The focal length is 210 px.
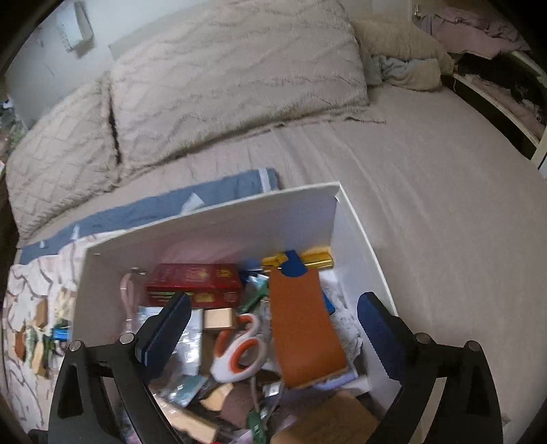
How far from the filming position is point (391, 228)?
0.252 metres

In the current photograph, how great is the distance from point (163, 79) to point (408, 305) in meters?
0.617

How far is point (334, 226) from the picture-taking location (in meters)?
0.191

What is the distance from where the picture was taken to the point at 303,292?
0.557ft

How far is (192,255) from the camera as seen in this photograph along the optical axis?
200 mm

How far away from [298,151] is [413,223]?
23.4 centimetres

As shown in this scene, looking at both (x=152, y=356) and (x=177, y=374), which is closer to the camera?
(x=152, y=356)

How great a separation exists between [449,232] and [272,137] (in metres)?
0.363

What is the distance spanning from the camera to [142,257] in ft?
0.621

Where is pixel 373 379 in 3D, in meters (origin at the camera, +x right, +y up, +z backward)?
(0.081, -0.119, -0.131)

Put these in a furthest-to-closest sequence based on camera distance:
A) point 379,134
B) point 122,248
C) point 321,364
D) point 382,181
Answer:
1. point 379,134
2. point 382,181
3. point 122,248
4. point 321,364

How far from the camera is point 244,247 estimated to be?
20.3 cm

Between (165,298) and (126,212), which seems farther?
(126,212)

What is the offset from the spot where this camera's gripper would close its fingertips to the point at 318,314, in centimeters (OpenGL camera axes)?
(3.1, -2.4, -2.1)

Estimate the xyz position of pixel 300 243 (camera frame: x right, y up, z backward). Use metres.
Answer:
(0.025, -0.008, -0.212)

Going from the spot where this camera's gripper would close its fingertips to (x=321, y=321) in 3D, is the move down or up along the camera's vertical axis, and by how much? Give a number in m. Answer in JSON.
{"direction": "down", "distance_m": 0.028}

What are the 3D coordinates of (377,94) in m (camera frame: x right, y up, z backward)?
(0.298, 0.410, -0.459)

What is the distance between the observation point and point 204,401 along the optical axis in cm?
13.7

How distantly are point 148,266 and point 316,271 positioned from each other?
181 millimetres

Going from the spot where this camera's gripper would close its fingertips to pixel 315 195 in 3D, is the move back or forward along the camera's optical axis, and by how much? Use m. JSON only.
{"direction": "forward", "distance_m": 0.030}

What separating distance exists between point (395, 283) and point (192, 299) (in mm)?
217

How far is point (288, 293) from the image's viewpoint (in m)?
0.170

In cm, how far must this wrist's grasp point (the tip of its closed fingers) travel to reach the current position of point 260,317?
5.4

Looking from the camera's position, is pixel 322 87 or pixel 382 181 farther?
pixel 322 87

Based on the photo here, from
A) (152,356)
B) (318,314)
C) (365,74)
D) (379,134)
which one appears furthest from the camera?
(365,74)

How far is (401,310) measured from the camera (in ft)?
0.644

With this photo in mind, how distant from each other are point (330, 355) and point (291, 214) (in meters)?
0.114
